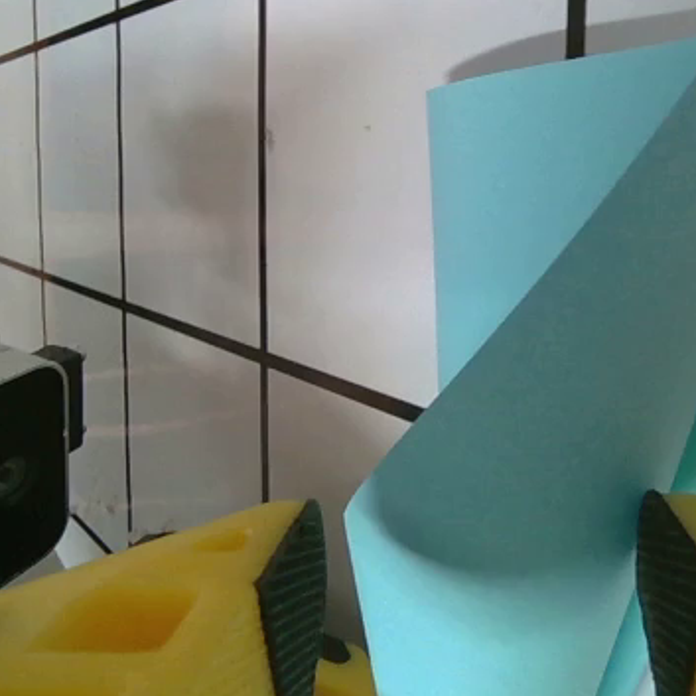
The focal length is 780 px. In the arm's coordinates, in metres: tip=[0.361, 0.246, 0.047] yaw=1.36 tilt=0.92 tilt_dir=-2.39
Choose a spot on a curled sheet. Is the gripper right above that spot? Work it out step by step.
Curled sheet: pixel (558, 340)
Going straight down, the gripper lands at: (481, 538)
Error right in the image ≈ 0.014 m
Error up in the image ≈ 0.025 m
Image right, in the arm's axes = (cos(yaw), sin(yaw)) = (cos(1.36), sin(1.36)) = (0.209, 0.978)
Image up, in the arm's axes = (-sin(yaw), cos(yaw)) = (-0.978, 0.209)
Move = error right * image right + error up * image up = 0.014 * (0.209, 0.978) + 0.025 * (-0.978, 0.209) = (-0.022, 0.019) m
New position = tip + move = (0.361, 0.246) + (-0.022, 0.019) = (0.339, 0.265) m
Length of the move = sqrt((-0.022)^2 + 0.019^2) = 0.029 m
Lined up (within 0.02 m)? 0.029 >= 0.02, so no
